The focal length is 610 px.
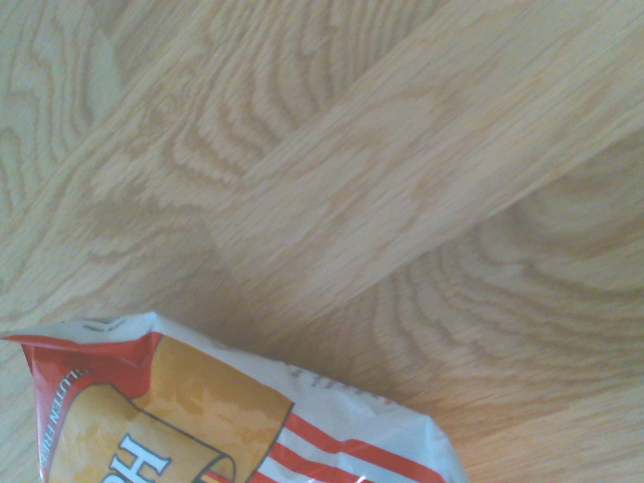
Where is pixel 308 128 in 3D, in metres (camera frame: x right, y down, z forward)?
(-0.004, -0.031, 0.173)

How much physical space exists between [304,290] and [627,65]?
0.334 ft

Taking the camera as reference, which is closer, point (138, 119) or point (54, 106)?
point (138, 119)

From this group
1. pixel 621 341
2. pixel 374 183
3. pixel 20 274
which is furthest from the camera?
pixel 20 274

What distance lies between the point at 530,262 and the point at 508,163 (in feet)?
0.08

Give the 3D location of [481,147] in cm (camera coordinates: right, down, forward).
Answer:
(3.9, -2.2, 15.0)

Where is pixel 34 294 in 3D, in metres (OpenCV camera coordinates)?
(-0.117, 0.024, 0.250)

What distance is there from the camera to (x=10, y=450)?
0.28 metres

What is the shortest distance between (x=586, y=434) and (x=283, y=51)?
128 millimetres

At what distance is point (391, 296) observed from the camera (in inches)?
6.62

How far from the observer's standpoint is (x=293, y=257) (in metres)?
0.18

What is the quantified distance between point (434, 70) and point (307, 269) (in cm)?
6.7

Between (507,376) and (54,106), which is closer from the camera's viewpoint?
(507,376)

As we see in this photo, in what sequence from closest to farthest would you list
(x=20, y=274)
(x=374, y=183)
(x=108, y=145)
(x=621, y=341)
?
(x=621, y=341) → (x=374, y=183) → (x=108, y=145) → (x=20, y=274)

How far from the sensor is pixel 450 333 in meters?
0.16

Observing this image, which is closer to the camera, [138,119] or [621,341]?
[621,341]

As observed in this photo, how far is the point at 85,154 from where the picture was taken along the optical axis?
22.1 cm

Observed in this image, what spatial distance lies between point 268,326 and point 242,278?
0.02 m

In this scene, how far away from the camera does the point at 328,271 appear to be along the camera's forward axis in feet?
0.58

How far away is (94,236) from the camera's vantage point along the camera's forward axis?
0.23 m

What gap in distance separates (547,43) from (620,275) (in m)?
0.06

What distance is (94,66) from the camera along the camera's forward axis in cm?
21.2

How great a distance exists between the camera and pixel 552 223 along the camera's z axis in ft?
0.47
